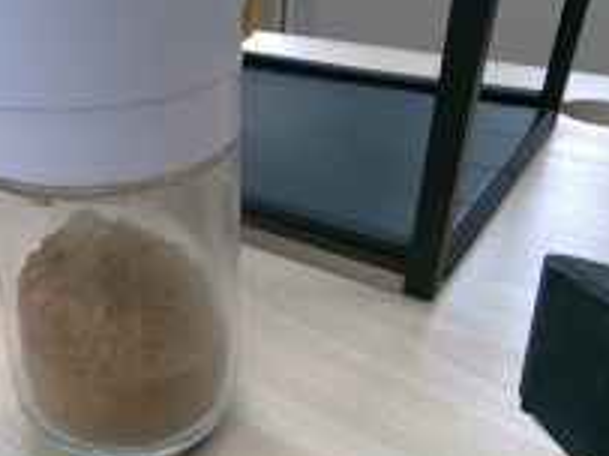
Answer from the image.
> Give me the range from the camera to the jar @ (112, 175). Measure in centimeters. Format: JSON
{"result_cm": 12}
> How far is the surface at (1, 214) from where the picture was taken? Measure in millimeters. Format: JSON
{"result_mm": 128}
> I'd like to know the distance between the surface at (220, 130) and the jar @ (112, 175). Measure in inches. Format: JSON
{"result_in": 1}
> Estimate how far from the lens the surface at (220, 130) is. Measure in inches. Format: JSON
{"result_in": 5}
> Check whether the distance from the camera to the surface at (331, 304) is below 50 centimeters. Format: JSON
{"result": true}
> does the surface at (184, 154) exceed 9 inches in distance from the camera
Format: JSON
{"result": false}
